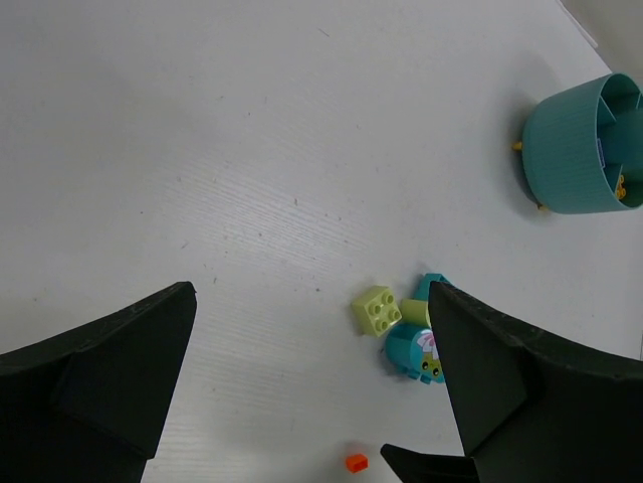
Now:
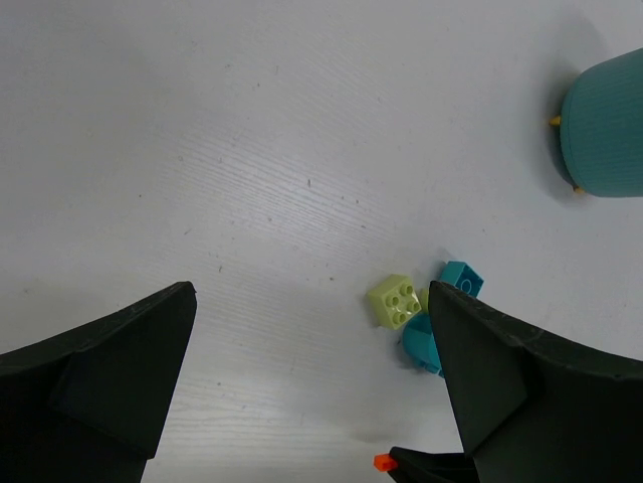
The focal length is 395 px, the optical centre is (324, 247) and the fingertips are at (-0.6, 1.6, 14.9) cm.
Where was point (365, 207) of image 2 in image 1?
[347, 224]
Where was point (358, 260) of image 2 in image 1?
[341, 272]
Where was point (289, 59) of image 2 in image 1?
[277, 91]
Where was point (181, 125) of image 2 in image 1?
[179, 149]
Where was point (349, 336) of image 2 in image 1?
[335, 344]
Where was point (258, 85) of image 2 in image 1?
[249, 113]
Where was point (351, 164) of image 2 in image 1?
[333, 184]
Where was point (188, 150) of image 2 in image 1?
[185, 171]
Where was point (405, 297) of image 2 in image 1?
[386, 306]
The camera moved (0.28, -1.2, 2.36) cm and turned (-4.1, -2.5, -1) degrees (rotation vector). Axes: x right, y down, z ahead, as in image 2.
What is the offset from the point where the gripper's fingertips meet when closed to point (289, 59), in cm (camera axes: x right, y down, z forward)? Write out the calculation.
Match in image 1: (277, 91)
Lens distortion: small
With the camera's turn undone = (277, 91) rotated by (4.1, 2.5, 1) degrees = (296, 57)
Shift in x = 296 - 289 = 7 px, too small to triangulate
Estimated depth ~ 27.5 cm
Right of the camera = (x - centre x) * depth / focal length = (289 - 324) * 27.5 / 395 = -2.4 cm
Down from the camera = (y - centre y) * depth / focal length = (59 - 247) * 27.5 / 395 = -13.1 cm
From the fingertips = (right, down, depth) - fingertips = (-2.4, -13.1, 27.5) - (-0.6, 1.6, 14.9) = (-1.8, -14.7, 12.6) cm
If I closed now, would that point be between the fingertips? no
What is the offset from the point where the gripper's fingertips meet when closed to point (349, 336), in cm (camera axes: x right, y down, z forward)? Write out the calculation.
Match in image 1: (335, 344)
Lens distortion: small
With the camera's turn undone = (335, 344) rotated by (4.1, 2.5, 1) degrees = (351, 315)
Shift in y = 315 - 336 = -21 px
Pixels from centre = 315 - 247 = 68 px
Depth = (focal length * move down - pixels from centre * move ahead) / shift = (395 * (-1.2) - 68 * 2.36) / (-21) = (-474 - 160.48) / (-21) = -634.48 / (-21) = 30.2 cm
Right of the camera = (x - centre x) * depth / focal length = (349 - 324) * 30.2 / 395 = 1.9 cm
Down from the camera = (y - centre y) * depth / focal length = (336 - 247) * 30.2 / 395 = 6.8 cm
From the fingertips = (right, down, depth) - fingertips = (1.9, 6.8, 30.2) - (-0.6, 1.6, 14.9) = (2.5, 5.2, 15.3) cm
If I closed now, would that point be between the fingertips? no
